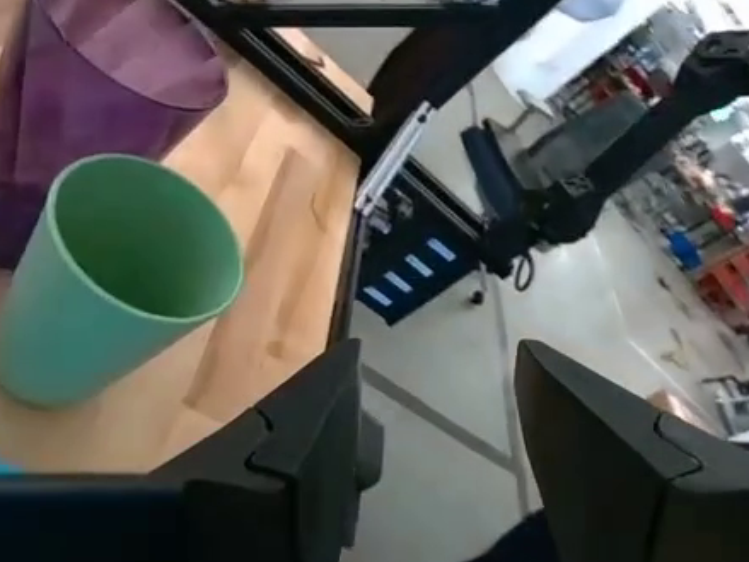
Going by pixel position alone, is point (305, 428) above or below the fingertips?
below

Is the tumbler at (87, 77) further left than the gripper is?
yes

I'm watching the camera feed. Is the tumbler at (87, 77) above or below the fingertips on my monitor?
above

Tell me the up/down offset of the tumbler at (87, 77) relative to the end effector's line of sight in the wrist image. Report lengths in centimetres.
5.3 centimeters up

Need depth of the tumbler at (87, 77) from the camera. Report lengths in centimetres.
about 22.2 centimeters

